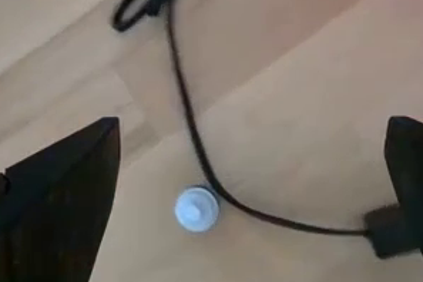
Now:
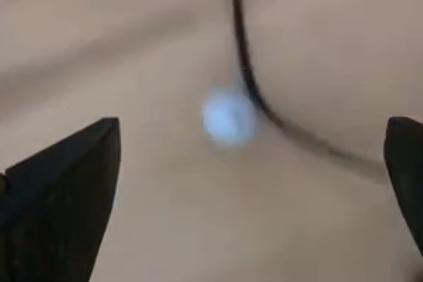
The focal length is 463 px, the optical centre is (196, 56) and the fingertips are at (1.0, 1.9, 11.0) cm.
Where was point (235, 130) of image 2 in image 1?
[205, 220]
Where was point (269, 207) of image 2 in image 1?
out of view
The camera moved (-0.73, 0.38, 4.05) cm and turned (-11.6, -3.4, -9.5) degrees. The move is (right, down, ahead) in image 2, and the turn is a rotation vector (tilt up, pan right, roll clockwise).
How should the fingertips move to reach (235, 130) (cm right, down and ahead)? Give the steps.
Same point in image 1: (205, 220)
Lens distortion: small
Corrected for the turn = (205, 220) rotated by (11.6, 3.4, 9.5) degrees = (213, 122)
Shift in x = 213 - 235 = -22 px
Pixels from centre = 213 - 196 = 17 px
Depth = (focal length × move right - pixels from centre × move ahead) / shift = (463 × (-0.73) - 17 × 4.05) / (-22) = (-337.99 - 68.85) / (-22) = -406.84 / (-22) = 18.5 cm
Right of the camera = (x - centre x) × depth / focal length = (235 - 196) × 18.5 / 463 = 1.6 cm
Down from the camera = (y - centre y) × depth / focal length = (130 - 56) × 18.5 / 463 = 3.0 cm
Offset = (right, down, depth) - fingertips = (1.6, 3.0, 18.5) - (1.0, 1.9, 11.0) = (0.6, 1.1, 7.5) cm
Would closing now pinch that exact spot? no
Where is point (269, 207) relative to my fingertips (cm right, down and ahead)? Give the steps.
Same point in image 1: out of view, so can't triangulate
Depth by eye ≈ 18.3 cm
Right of the camera = (x - centre x) × depth / focal length = (269 - 196) × 18.3 / 463 = 2.9 cm
Down from the camera = (y - centre y) × depth / focal length = (207 - 56) × 18.3 / 463 = 6.0 cm
Offset = (right, down, depth) - fingertips = (2.9, 6.0, 18.3) - (1.0, 1.9, 11.0) = (1.9, 4.1, 7.3) cm
Would closing now pinch that exact spot? no
